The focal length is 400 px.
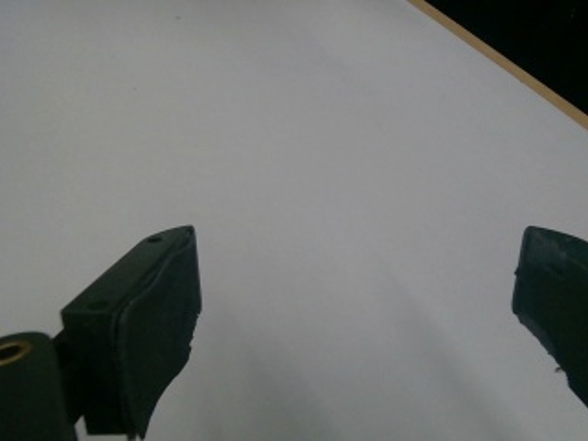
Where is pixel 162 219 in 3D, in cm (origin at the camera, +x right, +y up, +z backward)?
(-5.5, 0.0, -17.2)

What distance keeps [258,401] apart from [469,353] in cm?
9.0

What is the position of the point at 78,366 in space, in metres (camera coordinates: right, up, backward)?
(-0.034, -0.023, -0.065)

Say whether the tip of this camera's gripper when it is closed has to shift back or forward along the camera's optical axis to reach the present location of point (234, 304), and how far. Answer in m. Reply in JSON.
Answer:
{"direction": "forward", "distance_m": 0.043}

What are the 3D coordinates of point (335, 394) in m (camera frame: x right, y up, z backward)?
(0.015, -0.061, -0.139)

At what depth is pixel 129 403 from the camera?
0.066 m

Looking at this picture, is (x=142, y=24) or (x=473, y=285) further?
(x=142, y=24)

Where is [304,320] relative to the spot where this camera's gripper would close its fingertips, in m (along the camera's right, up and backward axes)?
(-0.013, -0.032, -0.044)

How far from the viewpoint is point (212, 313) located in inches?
5.89

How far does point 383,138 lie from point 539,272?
7.15 inches

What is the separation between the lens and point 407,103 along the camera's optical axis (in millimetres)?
291

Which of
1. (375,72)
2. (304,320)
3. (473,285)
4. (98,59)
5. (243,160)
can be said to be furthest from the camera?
(375,72)

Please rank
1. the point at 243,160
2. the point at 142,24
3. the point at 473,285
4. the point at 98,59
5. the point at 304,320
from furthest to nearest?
the point at 142,24, the point at 98,59, the point at 243,160, the point at 473,285, the point at 304,320

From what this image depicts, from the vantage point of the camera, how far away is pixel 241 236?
176 millimetres

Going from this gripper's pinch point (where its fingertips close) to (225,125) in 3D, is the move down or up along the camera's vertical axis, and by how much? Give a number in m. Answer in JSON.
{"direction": "up", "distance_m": 0.059}

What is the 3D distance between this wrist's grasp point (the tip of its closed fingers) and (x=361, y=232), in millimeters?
84

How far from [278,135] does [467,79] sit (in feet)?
0.720

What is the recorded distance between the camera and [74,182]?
0.174 m

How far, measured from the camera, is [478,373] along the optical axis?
156 mm

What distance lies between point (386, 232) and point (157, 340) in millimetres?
142

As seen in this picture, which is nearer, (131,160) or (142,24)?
(131,160)

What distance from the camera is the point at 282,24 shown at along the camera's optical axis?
12.92 inches

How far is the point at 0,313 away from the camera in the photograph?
13.4cm

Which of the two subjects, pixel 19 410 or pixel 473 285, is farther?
pixel 473 285

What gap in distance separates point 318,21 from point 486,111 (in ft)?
0.543

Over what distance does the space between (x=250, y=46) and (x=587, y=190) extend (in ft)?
0.865

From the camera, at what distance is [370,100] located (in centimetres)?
28.1
